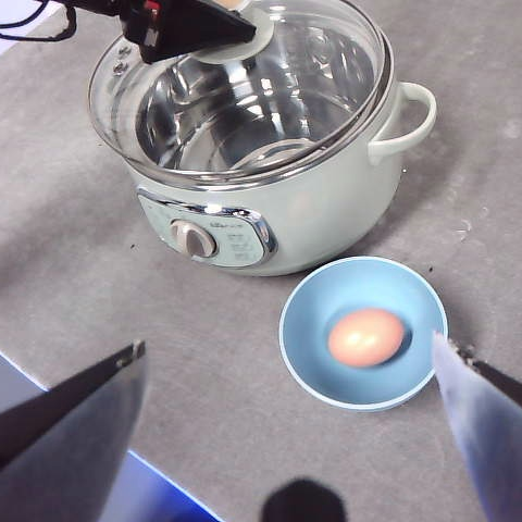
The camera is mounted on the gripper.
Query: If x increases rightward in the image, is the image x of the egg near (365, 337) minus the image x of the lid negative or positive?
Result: positive
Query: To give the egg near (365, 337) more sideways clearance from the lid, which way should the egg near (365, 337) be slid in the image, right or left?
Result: right
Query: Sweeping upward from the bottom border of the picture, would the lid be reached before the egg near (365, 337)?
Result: no
